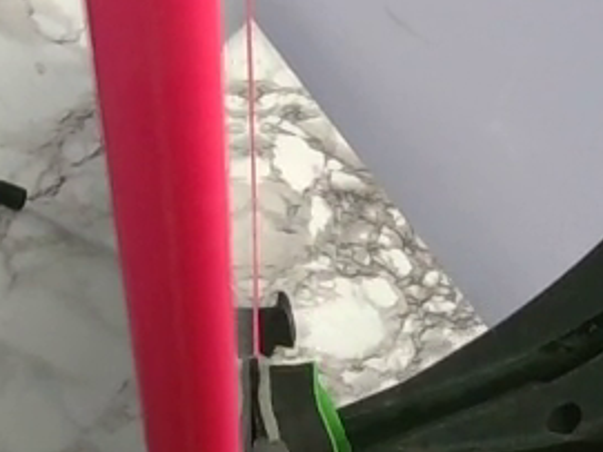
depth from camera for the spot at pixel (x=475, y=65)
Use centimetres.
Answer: 62.8 cm
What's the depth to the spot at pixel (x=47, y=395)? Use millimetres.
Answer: 355 mm
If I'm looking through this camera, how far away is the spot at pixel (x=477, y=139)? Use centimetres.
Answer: 64.0 cm
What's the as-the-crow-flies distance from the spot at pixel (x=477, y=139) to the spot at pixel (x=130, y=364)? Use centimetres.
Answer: 34.3 cm
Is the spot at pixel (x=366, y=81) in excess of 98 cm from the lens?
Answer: no
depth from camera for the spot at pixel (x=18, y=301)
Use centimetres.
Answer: 37.4 cm
